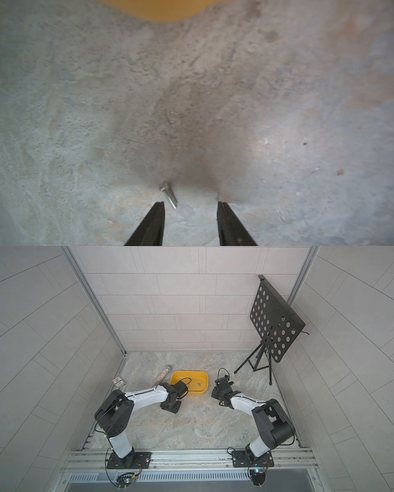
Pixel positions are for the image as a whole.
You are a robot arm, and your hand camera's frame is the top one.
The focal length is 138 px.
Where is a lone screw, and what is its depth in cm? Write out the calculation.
Position in the image: (169, 195)
Opposite edges: (162, 182), (177, 204)
Apparent size = sqrt((177 - 162)^2 + (204 - 182)^2) = 27 px
Real size: about 2.1 cm
Depth = focal length * real size / apparent size = 138 * 2.1 / 27 = 10.7 cm
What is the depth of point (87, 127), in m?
0.098
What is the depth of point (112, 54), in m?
0.077
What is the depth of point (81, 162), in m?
0.112
